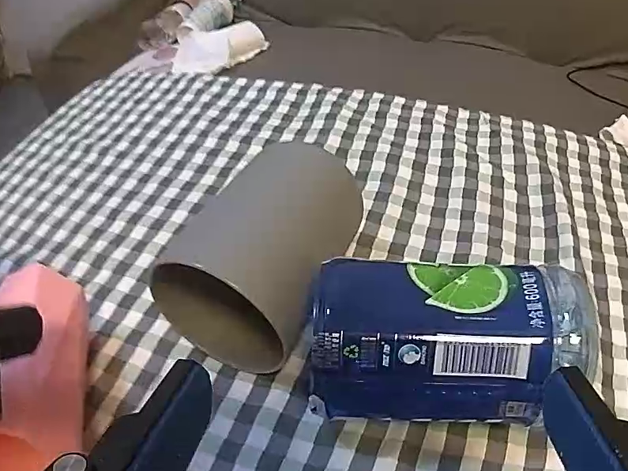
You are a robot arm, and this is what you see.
[request] In a horizontally flipped copy of this photo, is the blue bottle at (408, 338) to the right or left of the grey cup?
a. left
b. right
[reply] a.
[request] If the blue bottle at (408, 338) were shoved straight toward the grey cup, which way would it slide in the camera's view, right or left?
a. right
b. left
[reply] b.
